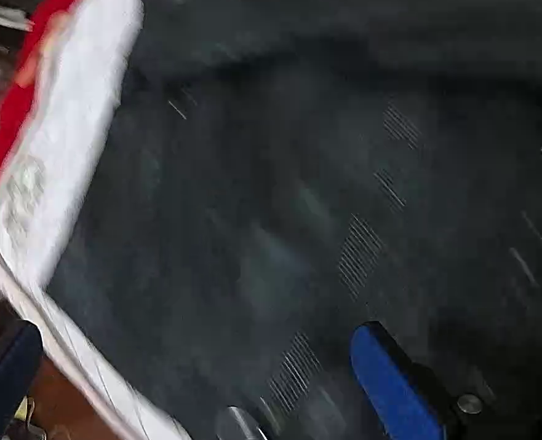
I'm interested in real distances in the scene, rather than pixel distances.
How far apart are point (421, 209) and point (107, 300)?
9.44 inches

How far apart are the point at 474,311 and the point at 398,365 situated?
90 mm

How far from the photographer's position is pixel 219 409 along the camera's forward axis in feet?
0.693

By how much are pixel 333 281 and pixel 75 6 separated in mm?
615

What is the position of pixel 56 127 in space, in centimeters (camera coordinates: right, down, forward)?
(-28.6, -12.7, 44.1)

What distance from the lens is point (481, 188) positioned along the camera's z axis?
16.7 centimetres

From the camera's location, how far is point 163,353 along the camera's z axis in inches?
9.60

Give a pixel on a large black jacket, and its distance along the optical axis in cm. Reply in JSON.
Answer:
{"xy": [376, 102], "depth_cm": 20.6}

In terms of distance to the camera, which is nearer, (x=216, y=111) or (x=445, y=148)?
(x=445, y=148)

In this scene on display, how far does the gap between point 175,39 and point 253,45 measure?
0.269ft

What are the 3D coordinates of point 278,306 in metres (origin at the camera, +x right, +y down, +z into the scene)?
(0.006, 0.049, 0.213)

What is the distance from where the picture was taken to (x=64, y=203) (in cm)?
39.1

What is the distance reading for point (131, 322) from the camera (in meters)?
0.265

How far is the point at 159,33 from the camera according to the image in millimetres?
297

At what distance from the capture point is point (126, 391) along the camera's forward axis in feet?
0.876

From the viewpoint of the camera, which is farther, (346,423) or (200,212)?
(200,212)

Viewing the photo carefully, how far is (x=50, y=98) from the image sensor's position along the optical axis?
1.551 feet

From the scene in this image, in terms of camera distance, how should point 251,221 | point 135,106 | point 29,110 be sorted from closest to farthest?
point 251,221 → point 135,106 → point 29,110
